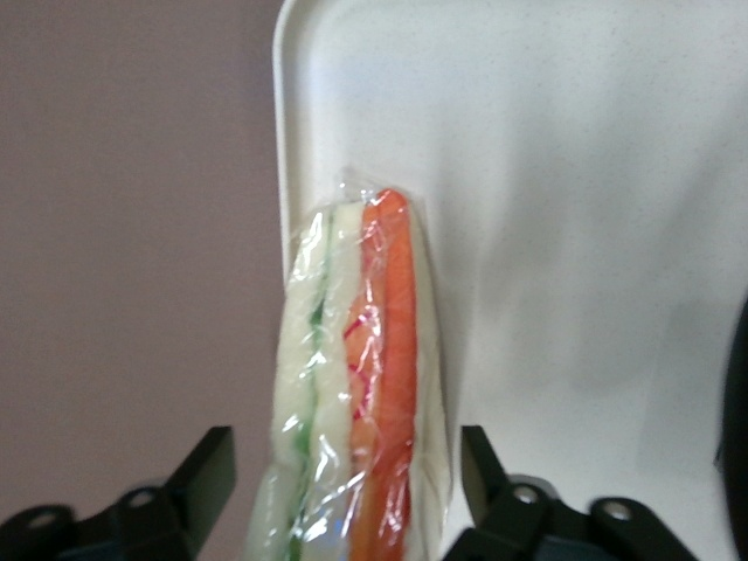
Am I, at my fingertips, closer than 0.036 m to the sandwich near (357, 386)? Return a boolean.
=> true
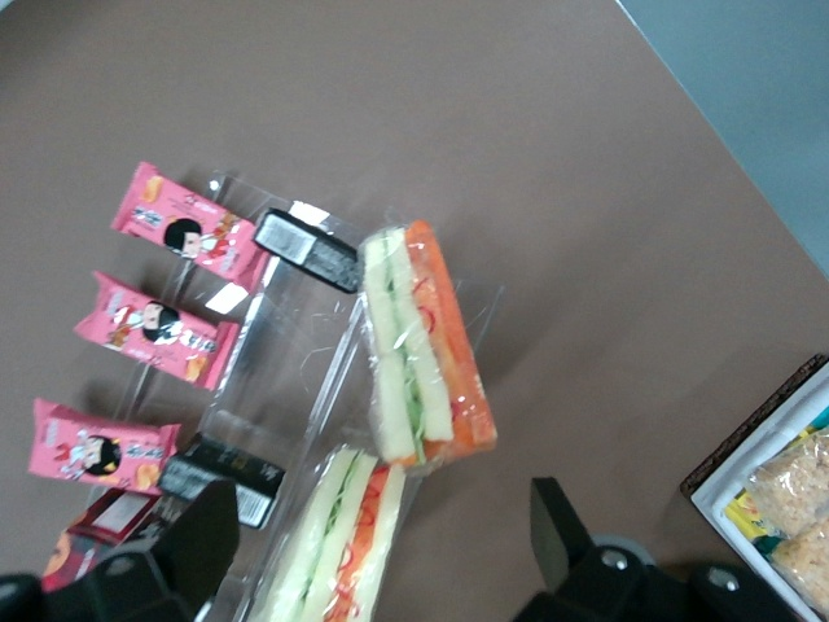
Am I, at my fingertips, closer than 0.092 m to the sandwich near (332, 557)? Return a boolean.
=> false
